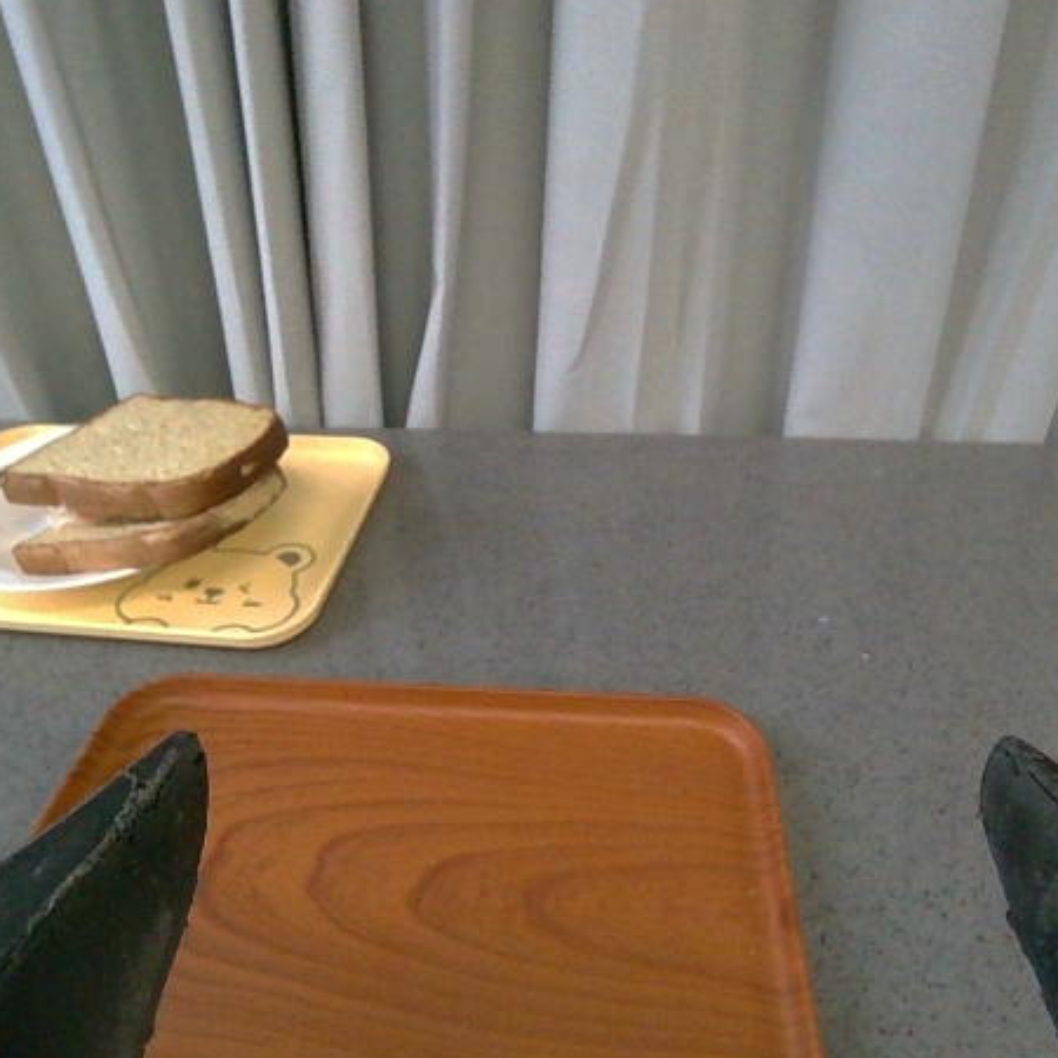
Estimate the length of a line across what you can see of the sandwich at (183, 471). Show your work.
Real size ≈ 14.3 cm
Edge pixels: (33, 505), (283, 450)
Size in the image = sqrt((283 - 33)^2 + (505 - 450)^2) = 256 px
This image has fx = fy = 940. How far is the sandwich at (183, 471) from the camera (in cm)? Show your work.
Depth = focal length * real size / size in the image = 940 * 14.3 / 256 = 52.5 cm
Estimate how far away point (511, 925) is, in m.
0.356
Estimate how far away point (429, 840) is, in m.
0.390
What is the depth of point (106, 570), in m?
0.514
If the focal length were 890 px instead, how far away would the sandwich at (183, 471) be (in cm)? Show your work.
Depth = focal length * real size / size in the image = 890 * 14.3 / 256 = 49.7 cm
